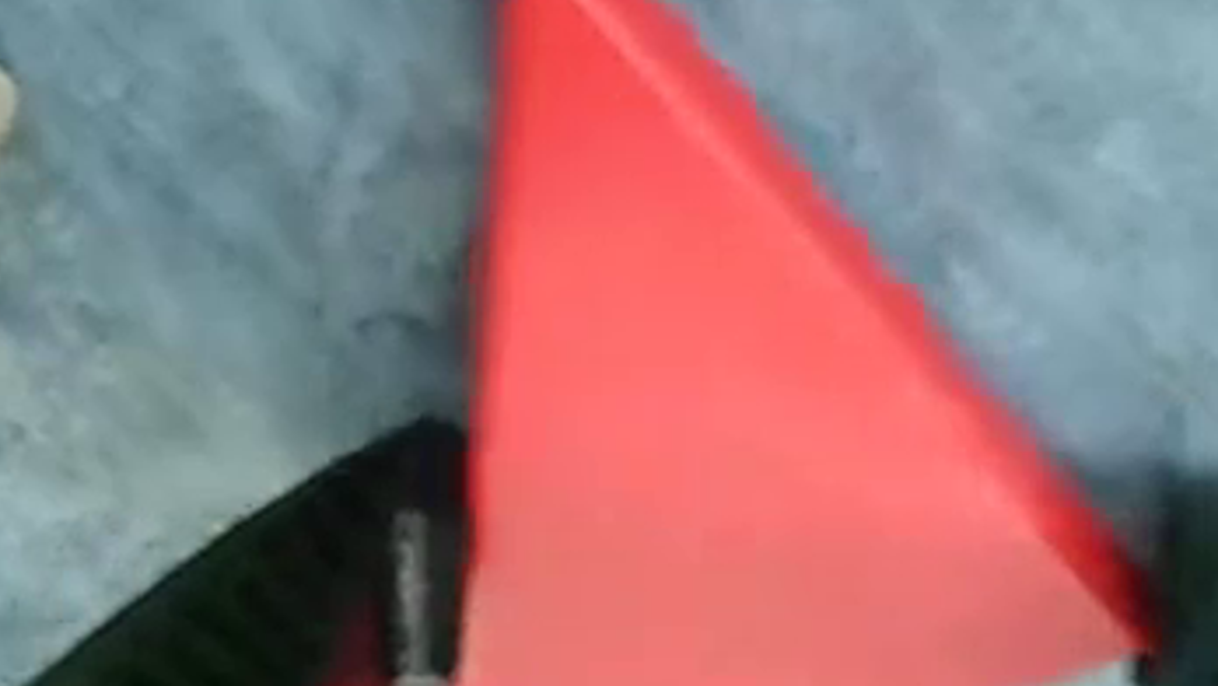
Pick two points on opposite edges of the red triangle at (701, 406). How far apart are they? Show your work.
Real size: about 3.6 cm
Edges: (478, 390), (1023, 429)
Size in pixels = sqrt((1023 - 478)^2 + (429 - 390)^2) = 546 px
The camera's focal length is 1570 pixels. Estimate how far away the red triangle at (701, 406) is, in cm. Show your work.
Distance from the camera = focal length * real size / size in pixels = 1570 * 3.6 / 546 = 10.4 cm
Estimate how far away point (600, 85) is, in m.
0.093
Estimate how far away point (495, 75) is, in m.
0.100
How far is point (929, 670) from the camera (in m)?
0.108
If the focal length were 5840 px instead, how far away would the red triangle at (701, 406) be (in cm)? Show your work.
Distance from the camera = focal length * real size / size in pixels = 5840 * 3.6 / 546 = 38.5 cm
